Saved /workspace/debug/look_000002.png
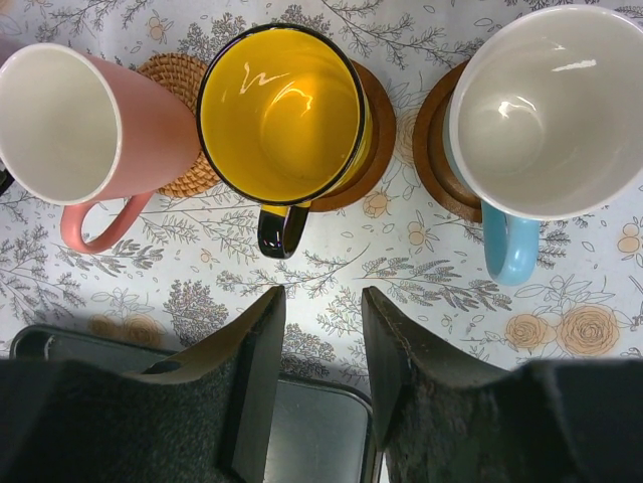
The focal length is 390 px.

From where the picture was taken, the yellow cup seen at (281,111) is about 27 cm away.
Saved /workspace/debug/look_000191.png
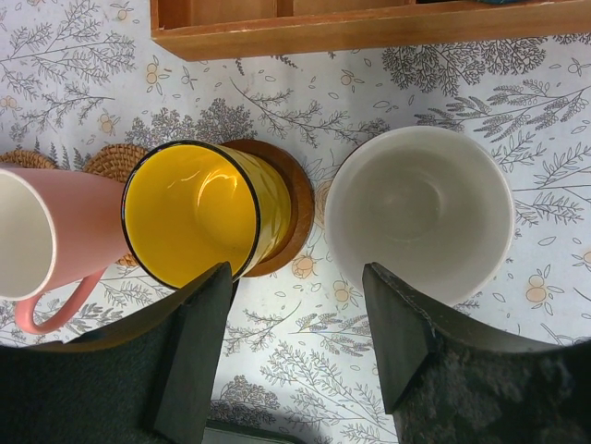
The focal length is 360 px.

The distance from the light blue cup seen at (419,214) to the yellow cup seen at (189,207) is 17 cm.
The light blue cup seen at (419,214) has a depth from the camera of 25 cm.
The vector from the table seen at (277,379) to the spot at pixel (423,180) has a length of 20 cm.
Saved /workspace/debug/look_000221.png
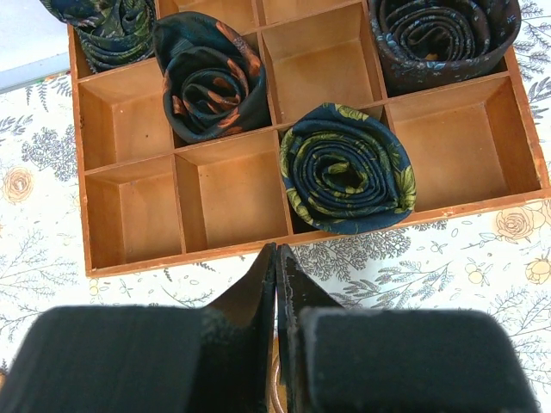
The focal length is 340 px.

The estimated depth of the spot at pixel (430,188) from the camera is 27 cm.
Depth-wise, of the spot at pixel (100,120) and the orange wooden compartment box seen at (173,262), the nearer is the orange wooden compartment box seen at (173,262).
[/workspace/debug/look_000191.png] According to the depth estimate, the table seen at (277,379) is 31 cm from the camera.
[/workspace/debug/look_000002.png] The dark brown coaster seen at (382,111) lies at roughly 26 cm from the camera.
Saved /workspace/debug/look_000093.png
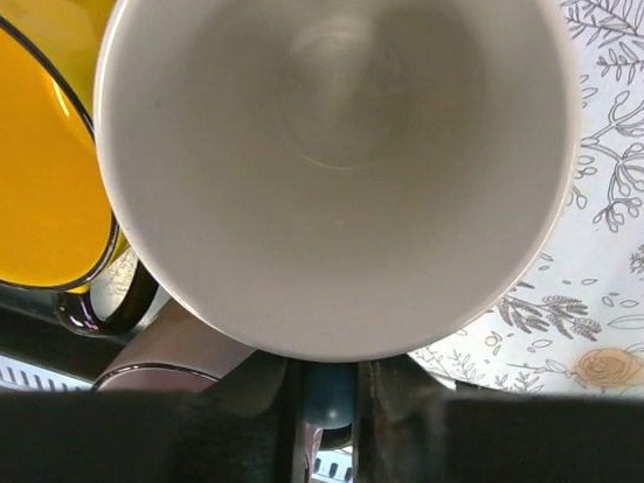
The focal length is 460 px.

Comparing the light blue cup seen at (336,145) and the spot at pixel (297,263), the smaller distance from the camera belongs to the spot at pixel (297,263).
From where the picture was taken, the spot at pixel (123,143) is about 9 cm away.
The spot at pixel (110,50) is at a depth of 8 cm.
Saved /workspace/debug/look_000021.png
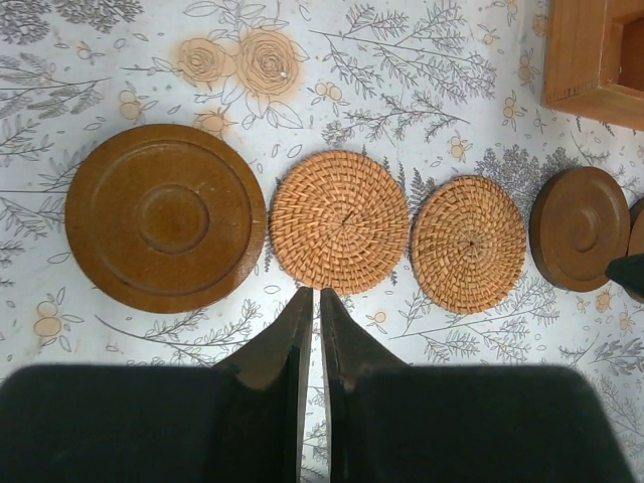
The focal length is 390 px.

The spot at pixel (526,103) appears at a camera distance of 32 cm.
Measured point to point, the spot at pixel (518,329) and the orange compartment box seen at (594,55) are 22 cm apart.
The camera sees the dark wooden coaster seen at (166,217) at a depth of 23 cm.
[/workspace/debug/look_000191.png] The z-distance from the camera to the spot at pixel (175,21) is 26 cm.
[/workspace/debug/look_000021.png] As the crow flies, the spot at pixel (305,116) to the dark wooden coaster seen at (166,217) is 11 cm.
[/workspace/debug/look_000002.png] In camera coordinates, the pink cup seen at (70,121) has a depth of 24 cm.
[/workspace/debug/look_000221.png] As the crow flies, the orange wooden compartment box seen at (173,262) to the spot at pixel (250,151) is 11 cm.
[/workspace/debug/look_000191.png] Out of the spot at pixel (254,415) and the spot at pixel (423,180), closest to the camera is the spot at pixel (423,180).
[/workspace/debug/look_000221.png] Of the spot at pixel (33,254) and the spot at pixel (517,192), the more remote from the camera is the spot at pixel (33,254).
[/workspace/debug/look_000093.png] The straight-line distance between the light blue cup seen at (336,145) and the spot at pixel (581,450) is 12 cm.
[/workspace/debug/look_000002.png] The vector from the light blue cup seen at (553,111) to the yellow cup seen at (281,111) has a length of 17 cm.
